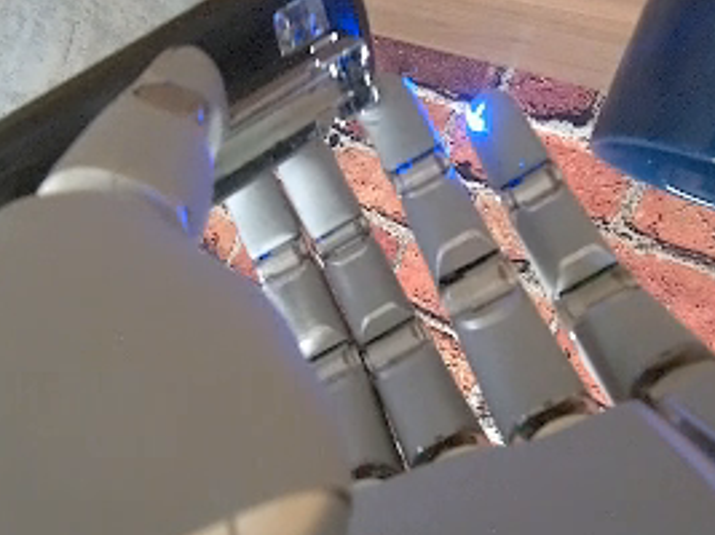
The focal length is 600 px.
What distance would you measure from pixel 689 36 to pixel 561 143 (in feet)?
1.384

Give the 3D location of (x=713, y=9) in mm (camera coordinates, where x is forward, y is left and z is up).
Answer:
(170, -97, 64)

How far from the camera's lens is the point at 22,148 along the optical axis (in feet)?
0.469

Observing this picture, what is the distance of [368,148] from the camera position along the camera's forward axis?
28.07 inches

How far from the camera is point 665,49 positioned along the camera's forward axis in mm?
178

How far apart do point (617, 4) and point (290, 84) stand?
0.994 feet

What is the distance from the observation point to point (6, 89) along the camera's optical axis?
2.504 ft

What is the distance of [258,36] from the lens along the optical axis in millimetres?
149

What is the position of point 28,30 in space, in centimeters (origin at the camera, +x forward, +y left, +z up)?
(76.3, 41.5, 27.1)

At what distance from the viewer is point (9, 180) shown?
0.142 metres

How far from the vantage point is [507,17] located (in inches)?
18.93

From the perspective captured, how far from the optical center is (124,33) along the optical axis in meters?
0.856

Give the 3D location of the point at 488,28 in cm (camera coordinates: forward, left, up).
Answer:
(51.8, -10.9, 18.3)

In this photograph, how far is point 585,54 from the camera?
48.5cm
